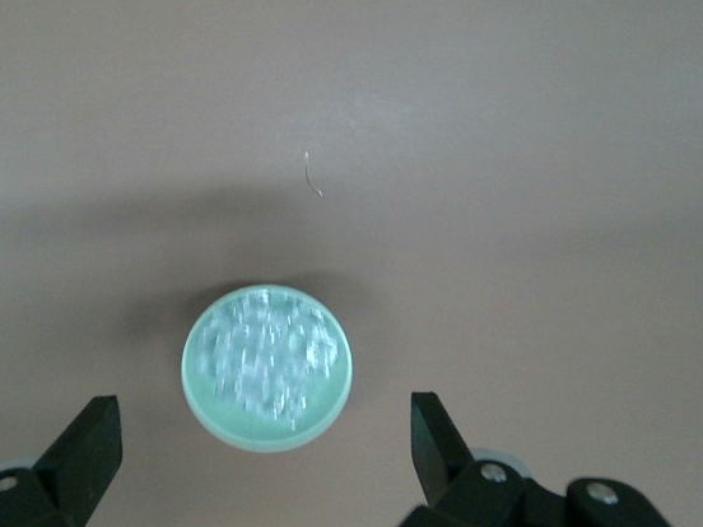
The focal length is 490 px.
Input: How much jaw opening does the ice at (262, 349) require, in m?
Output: Roughly 0.102 m.
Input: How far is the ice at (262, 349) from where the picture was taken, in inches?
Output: That's 15.7 in.
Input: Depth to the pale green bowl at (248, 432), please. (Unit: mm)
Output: About 401 mm from the camera.
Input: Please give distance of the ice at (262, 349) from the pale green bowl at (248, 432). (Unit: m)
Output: 0.070 m
